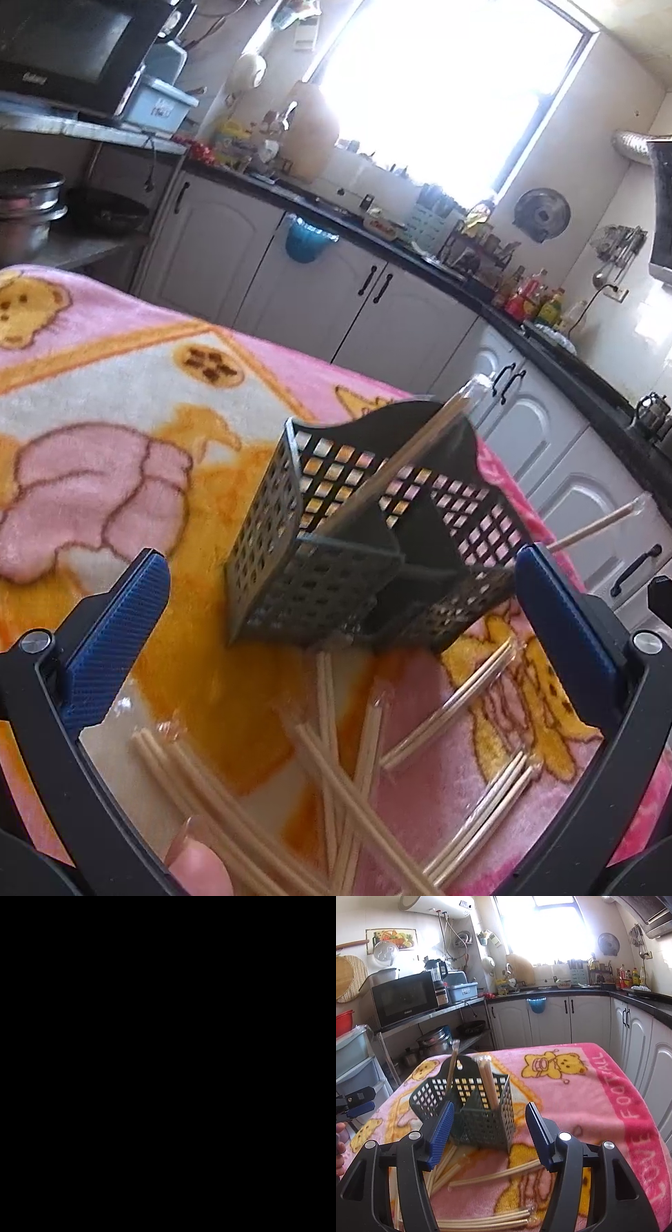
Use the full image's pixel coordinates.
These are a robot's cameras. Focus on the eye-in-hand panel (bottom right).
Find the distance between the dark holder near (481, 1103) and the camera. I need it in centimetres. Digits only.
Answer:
28.8
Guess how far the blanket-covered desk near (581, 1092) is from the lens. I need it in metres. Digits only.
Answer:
0.352
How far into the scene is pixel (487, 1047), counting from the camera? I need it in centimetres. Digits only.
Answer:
178.2
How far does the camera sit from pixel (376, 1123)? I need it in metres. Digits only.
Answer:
0.350
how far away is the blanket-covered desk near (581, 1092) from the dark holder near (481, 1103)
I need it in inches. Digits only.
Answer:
9.6
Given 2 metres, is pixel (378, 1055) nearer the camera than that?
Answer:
Yes.
